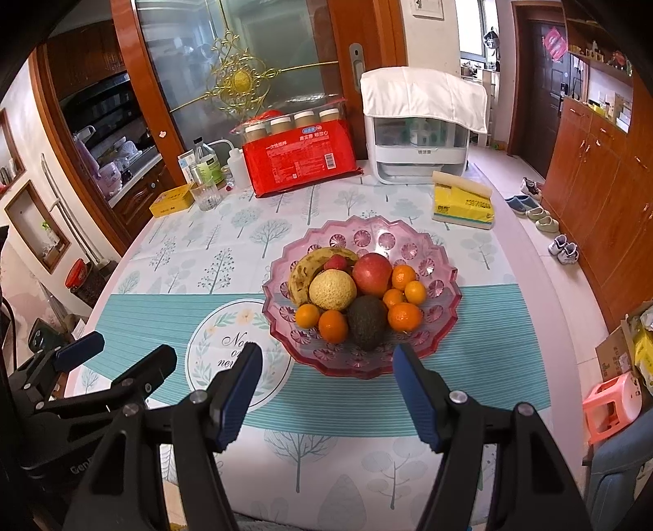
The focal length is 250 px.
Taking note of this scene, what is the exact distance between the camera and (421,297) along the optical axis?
32.7 centimetres

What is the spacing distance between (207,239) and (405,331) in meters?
0.515

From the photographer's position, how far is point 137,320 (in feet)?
1.462

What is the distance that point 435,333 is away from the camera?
10.91 inches

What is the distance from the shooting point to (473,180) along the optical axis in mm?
576

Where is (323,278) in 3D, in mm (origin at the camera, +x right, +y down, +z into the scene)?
(-6, -3, 340)

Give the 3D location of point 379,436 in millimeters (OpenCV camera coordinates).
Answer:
(65, 195, 264)

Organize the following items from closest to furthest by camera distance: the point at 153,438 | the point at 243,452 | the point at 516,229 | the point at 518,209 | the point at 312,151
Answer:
the point at 153,438, the point at 243,452, the point at 516,229, the point at 312,151, the point at 518,209

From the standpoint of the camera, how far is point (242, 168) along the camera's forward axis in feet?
2.195

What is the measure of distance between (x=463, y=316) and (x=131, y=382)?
404mm

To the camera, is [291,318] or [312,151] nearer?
[291,318]

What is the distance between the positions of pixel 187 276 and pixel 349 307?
0.386 meters

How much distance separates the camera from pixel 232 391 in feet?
0.274

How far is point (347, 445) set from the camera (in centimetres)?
26.4

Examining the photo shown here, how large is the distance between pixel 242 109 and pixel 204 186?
285 millimetres

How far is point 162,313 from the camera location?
44.5 centimetres

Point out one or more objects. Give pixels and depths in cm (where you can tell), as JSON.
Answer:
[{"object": "strawberry", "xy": [336, 262], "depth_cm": 36.8}, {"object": "pale melon", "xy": [333, 291], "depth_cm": 33.1}, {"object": "red apple", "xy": [372, 273], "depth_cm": 34.9}, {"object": "dark avocado", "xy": [367, 322], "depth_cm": 30.8}, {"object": "pink stool", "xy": [610, 409]}, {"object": "pink scalloped glass bowl", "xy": [433, 261]}]

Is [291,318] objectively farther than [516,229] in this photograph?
No
